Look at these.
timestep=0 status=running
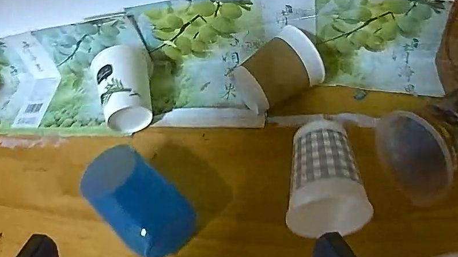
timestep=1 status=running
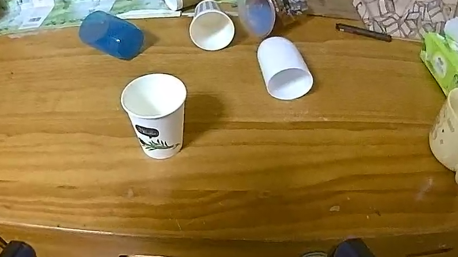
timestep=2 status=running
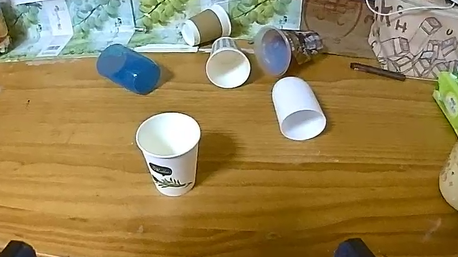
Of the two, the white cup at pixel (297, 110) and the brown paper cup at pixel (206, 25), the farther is the brown paper cup.
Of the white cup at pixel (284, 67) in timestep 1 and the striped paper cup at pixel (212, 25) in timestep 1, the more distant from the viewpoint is the striped paper cup.
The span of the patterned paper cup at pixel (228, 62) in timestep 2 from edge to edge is seven centimetres.
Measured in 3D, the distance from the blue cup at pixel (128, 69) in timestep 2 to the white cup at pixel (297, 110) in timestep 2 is twenty-eight centimetres.
